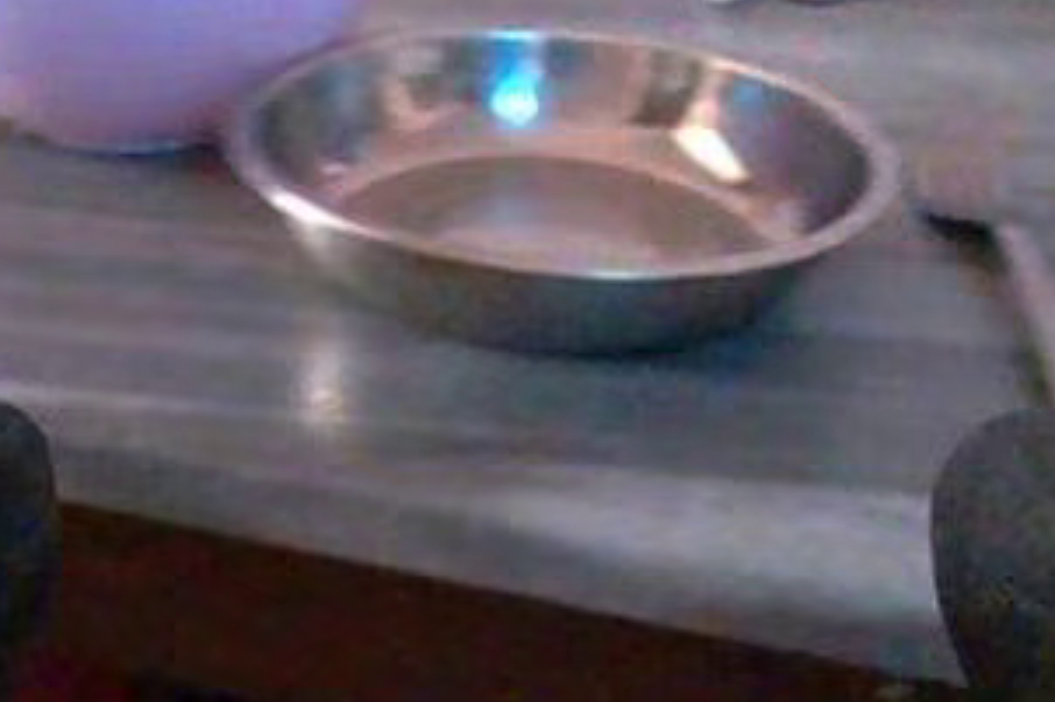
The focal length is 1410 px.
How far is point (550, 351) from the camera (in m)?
0.28
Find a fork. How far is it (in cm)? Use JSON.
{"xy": [962, 172], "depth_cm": 36.0}
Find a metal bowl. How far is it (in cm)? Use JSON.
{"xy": [525, 190], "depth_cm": 33.5}
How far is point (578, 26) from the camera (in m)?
0.47
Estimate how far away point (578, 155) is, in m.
0.34
